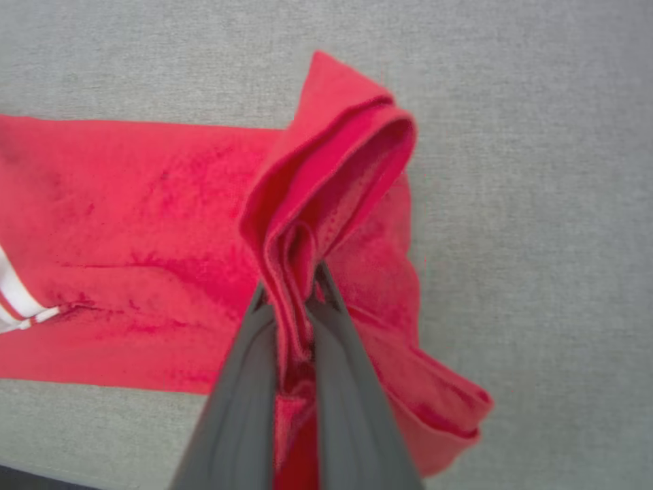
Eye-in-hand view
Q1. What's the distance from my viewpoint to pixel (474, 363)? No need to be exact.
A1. 17cm

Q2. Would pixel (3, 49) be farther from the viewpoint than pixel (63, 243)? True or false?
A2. true

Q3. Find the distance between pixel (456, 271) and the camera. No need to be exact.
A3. 17cm

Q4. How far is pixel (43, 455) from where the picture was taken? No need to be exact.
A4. 18cm

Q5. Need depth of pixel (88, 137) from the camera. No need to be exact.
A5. 18cm

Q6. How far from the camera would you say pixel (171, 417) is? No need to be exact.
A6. 17cm

